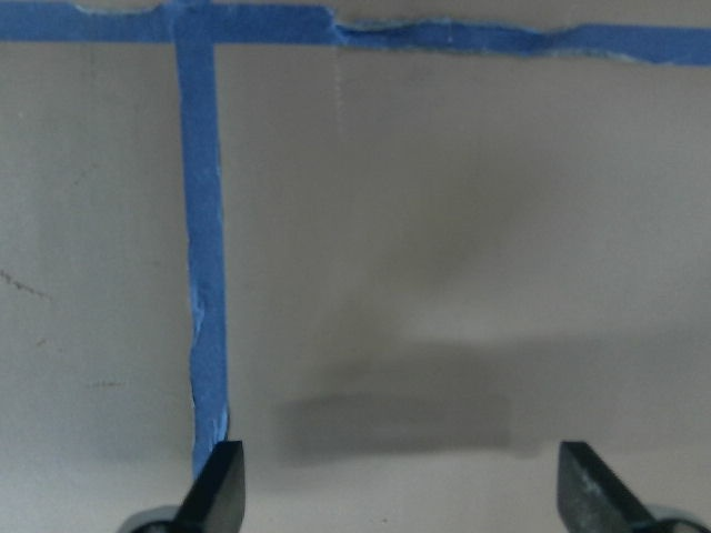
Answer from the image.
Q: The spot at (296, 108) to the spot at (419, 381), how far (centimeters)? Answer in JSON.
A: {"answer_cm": 8.8}
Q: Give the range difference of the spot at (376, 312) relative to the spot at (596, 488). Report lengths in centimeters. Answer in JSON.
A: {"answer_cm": 3.1}
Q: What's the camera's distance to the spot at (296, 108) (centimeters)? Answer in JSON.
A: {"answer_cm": 14.1}
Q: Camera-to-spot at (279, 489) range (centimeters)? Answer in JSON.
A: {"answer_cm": 16.1}
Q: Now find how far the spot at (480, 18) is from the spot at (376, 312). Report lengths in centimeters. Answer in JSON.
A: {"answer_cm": 8.7}
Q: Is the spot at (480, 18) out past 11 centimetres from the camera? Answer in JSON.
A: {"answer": true}
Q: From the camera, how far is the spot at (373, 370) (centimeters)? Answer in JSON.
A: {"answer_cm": 15.6}
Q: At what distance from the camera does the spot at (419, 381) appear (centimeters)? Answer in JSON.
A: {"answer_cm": 15.8}
